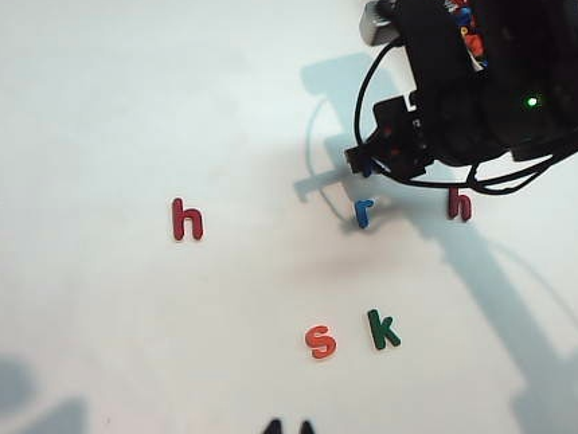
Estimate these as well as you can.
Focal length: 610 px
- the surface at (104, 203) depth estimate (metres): 0.46
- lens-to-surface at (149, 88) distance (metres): 0.50
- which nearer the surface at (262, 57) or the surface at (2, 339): surface at (2, 339)
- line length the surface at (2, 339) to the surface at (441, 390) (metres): 0.32
